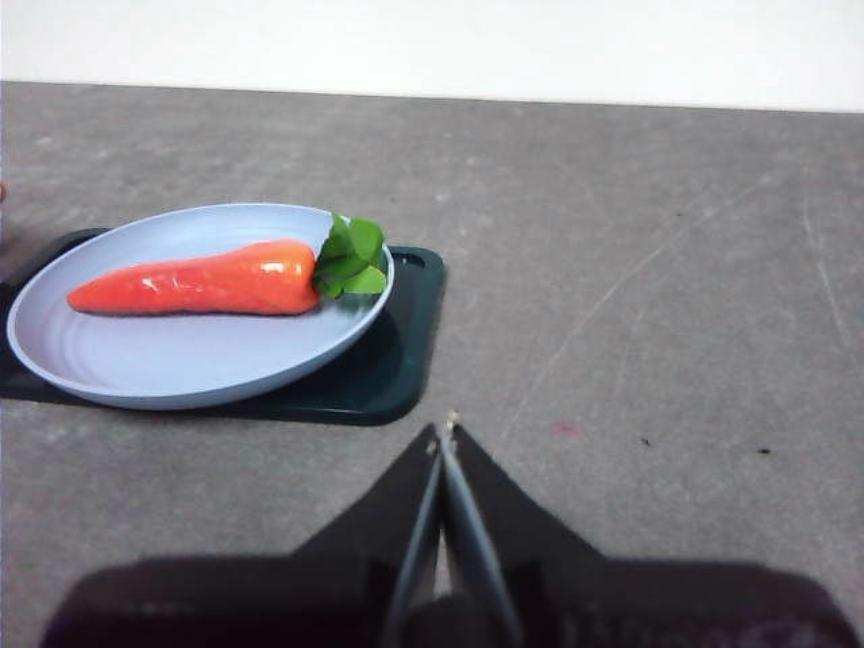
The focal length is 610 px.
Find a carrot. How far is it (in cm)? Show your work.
Pixel: (267, 277)
Edge pixels: (116, 314), (381, 248)
Size in pixels = √((381 − 116)² + (314 − 248)²) = 273 px
Real size ≈ 15.3 cm
Distance = focal length × real size / size in pixels = 610 × 15.3 / 273 = 34.2 cm
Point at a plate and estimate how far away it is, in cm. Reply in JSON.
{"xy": [172, 361], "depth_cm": 31.9}
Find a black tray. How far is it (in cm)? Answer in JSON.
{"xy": [373, 384], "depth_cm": 30.9}
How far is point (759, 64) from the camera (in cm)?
66.5
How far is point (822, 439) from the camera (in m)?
0.29
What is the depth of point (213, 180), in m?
0.53
